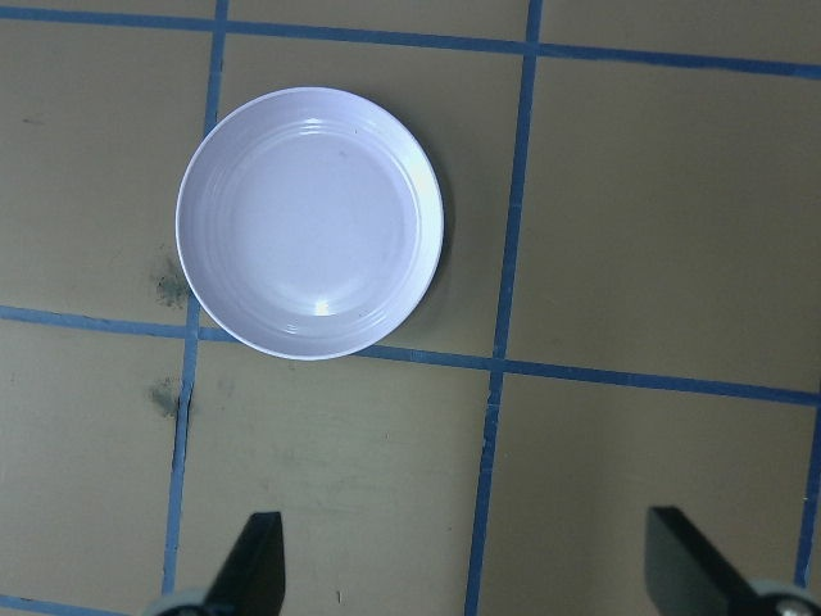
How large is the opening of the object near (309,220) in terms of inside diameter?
0.188 m

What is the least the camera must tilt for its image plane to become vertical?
85°

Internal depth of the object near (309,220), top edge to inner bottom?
0.022 m

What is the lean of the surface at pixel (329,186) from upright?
88°

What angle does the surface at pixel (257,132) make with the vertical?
55°

